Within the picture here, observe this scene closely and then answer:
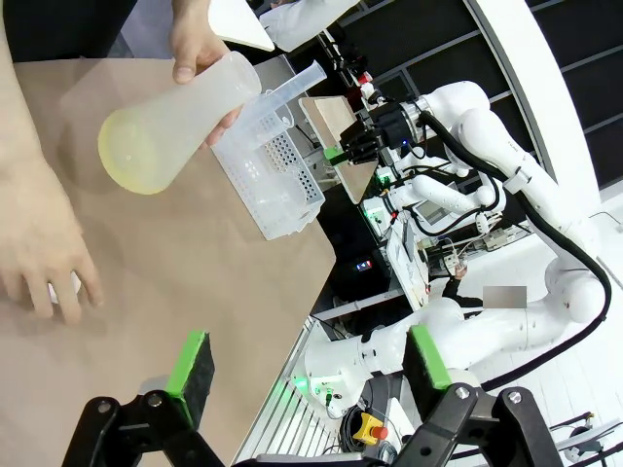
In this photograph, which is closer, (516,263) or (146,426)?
(146,426)

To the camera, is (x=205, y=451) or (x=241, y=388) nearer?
(x=205, y=451)

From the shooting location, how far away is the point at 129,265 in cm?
38.9

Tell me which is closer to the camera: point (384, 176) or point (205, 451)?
point (205, 451)

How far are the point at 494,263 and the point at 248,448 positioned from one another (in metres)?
4.32

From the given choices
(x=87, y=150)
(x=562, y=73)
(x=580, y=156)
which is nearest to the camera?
(x=87, y=150)

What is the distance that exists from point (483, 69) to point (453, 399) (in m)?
4.54

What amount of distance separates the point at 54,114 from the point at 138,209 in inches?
6.99

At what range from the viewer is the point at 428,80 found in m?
3.86

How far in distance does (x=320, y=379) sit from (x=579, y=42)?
183.64 inches

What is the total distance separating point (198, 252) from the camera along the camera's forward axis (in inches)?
19.86

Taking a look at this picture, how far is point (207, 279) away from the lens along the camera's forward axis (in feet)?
1.64

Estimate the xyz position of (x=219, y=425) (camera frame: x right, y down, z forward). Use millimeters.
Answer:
(-118, 241, 403)

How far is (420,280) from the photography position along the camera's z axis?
7.253 ft

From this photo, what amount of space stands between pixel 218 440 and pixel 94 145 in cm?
41.7

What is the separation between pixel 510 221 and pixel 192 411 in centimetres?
486.3

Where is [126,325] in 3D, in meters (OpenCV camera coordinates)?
(-0.208, 0.097, 0.353)

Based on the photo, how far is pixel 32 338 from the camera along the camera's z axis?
24.9 centimetres

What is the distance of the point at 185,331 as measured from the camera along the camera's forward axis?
0.42 m

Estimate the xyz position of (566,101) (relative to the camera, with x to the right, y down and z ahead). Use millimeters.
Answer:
(3049, -1651, 3187)

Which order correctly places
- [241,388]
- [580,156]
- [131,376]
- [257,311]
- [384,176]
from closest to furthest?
[131,376]
[241,388]
[257,311]
[384,176]
[580,156]

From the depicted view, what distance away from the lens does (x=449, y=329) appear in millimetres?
677

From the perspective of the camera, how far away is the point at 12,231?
0.20m
